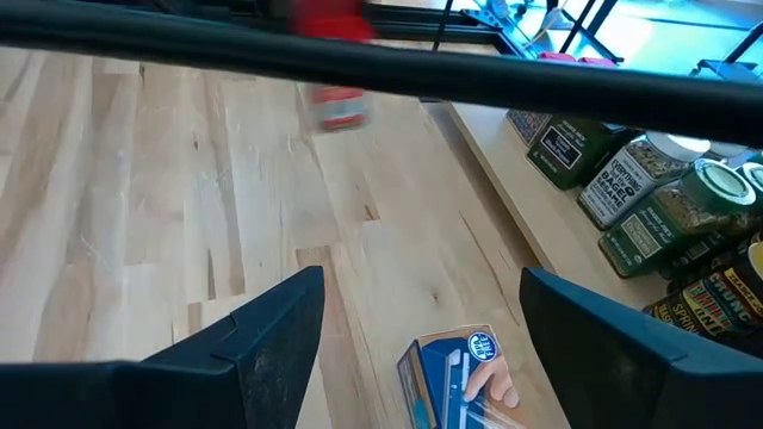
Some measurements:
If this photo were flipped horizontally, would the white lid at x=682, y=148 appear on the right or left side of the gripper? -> left
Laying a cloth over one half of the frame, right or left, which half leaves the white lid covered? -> right
